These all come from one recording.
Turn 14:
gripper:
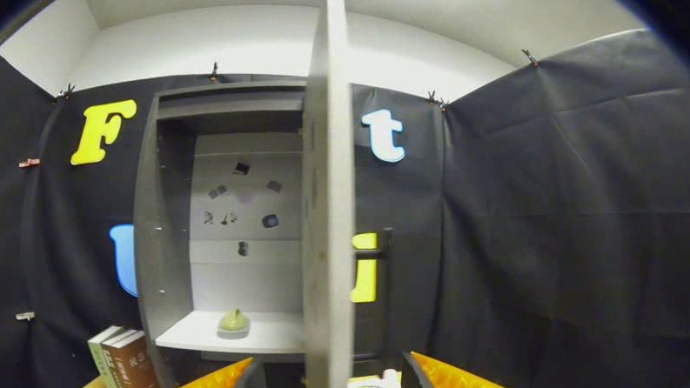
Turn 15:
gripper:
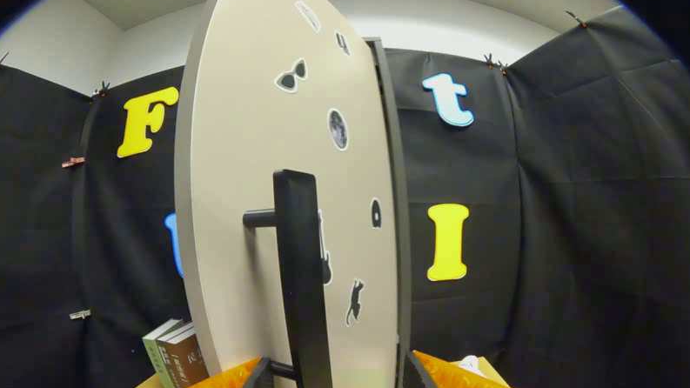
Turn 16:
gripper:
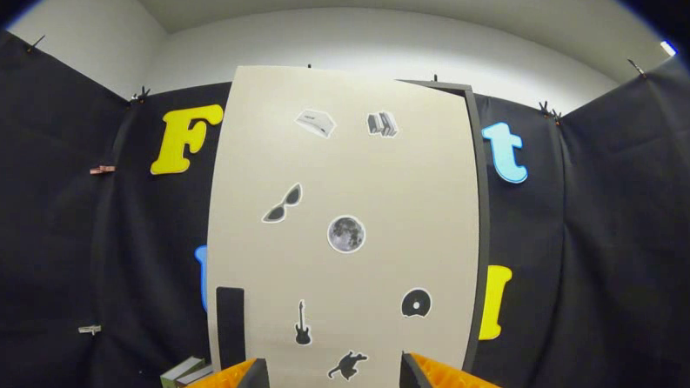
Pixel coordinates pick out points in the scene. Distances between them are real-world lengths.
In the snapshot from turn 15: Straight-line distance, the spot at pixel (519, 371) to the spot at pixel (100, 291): 179.1 centimeters.
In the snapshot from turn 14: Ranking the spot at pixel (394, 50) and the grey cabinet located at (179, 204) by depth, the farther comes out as the spot at pixel (394, 50).
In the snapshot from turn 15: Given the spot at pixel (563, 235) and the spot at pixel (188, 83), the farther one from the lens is the spot at pixel (563, 235).
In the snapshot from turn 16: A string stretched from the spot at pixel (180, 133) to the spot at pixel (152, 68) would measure 77.8 centimeters.
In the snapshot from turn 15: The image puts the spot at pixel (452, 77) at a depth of 103.9 centimeters.
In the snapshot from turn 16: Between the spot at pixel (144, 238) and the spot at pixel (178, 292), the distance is 24.8 centimeters.
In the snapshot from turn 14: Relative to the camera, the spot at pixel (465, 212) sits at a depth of 113.7 centimeters.
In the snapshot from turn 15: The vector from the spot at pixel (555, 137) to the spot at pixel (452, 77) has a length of 48.7 centimeters.
